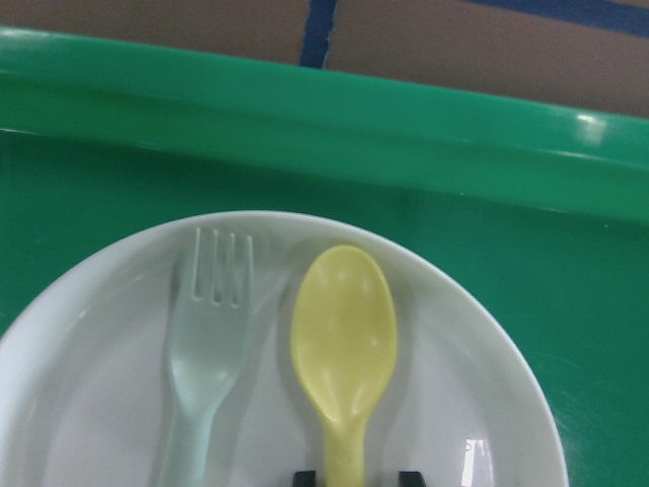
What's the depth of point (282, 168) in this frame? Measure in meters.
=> 0.157 meters.
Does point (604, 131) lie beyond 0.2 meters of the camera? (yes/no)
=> No.
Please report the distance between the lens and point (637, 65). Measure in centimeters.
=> 16.0 centimeters.
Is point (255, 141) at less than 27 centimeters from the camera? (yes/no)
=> Yes.
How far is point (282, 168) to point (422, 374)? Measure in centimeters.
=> 8.1 centimeters.
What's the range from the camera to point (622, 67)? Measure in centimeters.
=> 16.0 centimeters.
